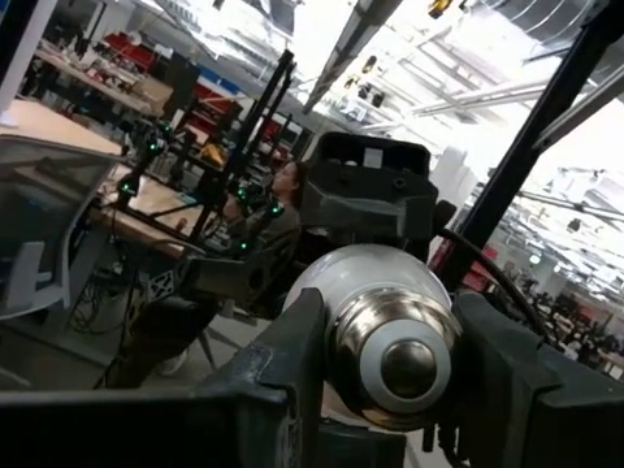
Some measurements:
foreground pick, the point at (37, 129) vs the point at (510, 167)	point at (510, 167)
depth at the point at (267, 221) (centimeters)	234.6
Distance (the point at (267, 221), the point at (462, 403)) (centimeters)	227.8
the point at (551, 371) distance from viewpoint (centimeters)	6.1
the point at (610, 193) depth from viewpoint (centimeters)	442.8
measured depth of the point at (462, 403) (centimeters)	8.6
